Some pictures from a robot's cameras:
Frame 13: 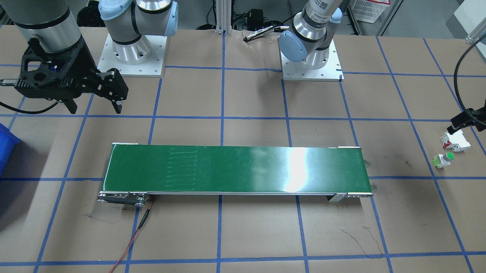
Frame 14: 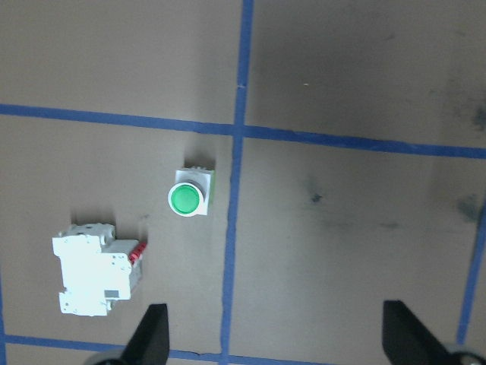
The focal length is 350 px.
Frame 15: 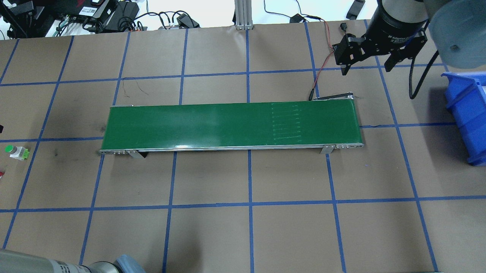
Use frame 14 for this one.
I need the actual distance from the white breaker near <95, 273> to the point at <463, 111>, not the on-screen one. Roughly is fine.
366 millimeters
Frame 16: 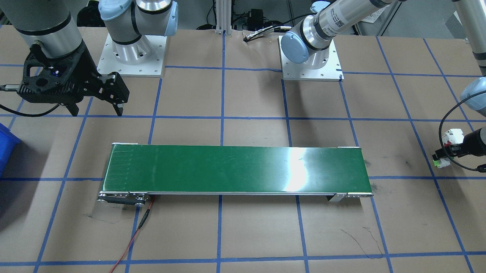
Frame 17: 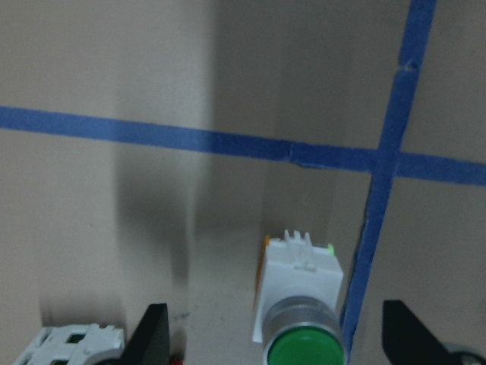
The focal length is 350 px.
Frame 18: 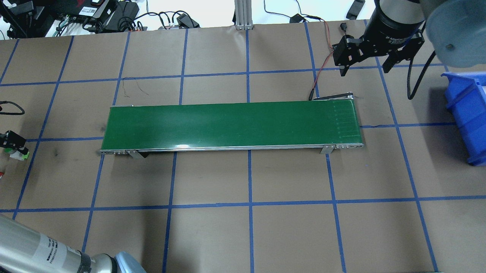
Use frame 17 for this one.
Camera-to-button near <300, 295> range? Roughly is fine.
132 millimeters
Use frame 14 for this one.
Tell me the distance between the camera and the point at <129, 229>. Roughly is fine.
347 millimeters
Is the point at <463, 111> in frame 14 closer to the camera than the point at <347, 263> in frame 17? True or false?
false
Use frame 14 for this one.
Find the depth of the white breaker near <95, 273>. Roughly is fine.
318 millimeters
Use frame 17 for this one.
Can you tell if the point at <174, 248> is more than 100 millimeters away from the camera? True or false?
true
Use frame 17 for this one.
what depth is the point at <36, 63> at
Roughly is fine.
147 millimeters
